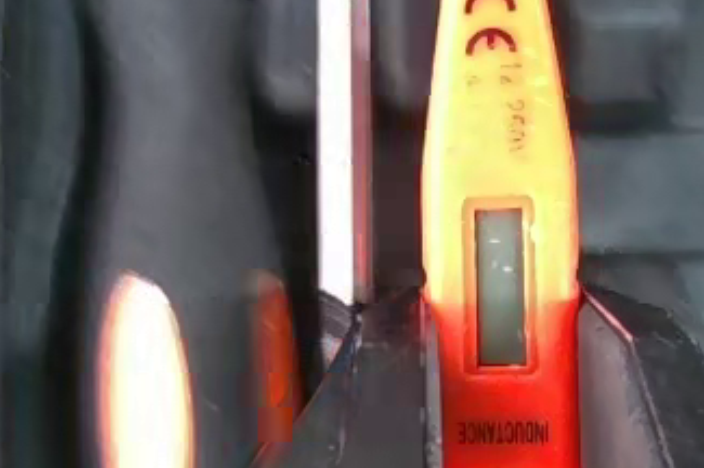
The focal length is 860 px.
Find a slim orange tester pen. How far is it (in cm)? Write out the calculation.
Location: (490, 291)
Endpoints: (424, 231), (574, 227)
Size in the image = √((574 − 424)² + (231 − 227)²) = 150 px
True size ≈ 1.6 cm
Distance from the camera = focal length × true size ÷ size in the image = 860 × 1.6 ÷ 150 = 9.2 cm
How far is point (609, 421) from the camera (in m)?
0.079
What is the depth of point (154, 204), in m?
0.097
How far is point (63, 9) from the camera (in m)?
0.102
